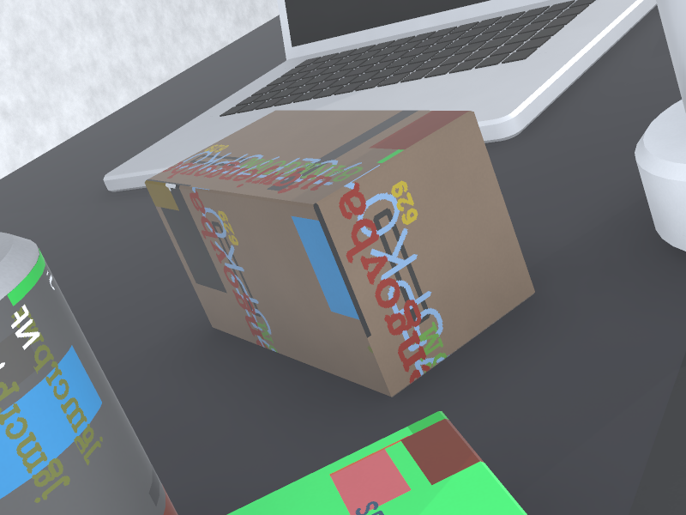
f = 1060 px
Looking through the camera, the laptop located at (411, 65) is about 70.5cm away.
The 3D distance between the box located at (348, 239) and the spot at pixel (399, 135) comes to 4.7cm.
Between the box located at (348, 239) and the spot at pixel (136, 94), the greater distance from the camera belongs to the spot at pixel (136, 94).
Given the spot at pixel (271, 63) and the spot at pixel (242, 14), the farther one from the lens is the spot at pixel (242, 14).
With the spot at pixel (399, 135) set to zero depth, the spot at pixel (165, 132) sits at 52.1cm.
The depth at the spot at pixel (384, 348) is 34.0cm.
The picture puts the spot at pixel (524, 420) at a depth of 30.6cm.
